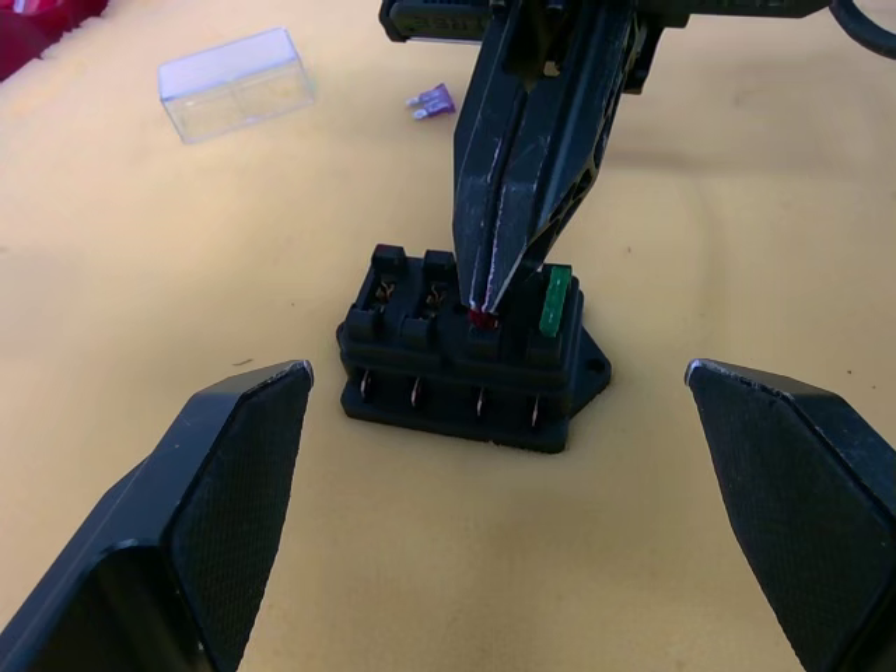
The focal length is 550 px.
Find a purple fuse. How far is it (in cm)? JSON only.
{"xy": [431, 102], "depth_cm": 25.6}
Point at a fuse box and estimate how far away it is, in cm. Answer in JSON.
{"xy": [469, 367], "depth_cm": 14.6}
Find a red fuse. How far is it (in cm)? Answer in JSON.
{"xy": [483, 319], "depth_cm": 14.1}
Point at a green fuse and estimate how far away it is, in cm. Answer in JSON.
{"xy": [556, 300], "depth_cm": 14.0}
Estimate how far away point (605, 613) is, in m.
0.127
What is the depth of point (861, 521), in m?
0.061
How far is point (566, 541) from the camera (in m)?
0.139
